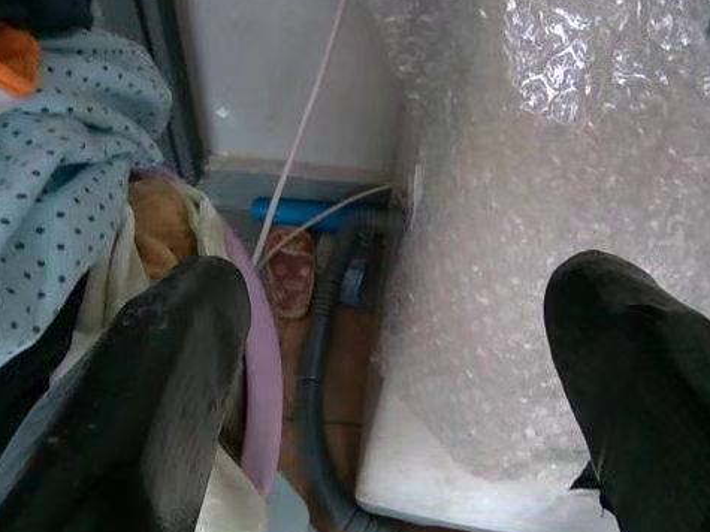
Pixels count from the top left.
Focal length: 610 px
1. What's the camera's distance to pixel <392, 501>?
702 mm, roughly.
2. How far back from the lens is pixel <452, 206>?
Roughly 276 mm.
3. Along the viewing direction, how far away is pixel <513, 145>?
It's roughly 231 mm from the lens.
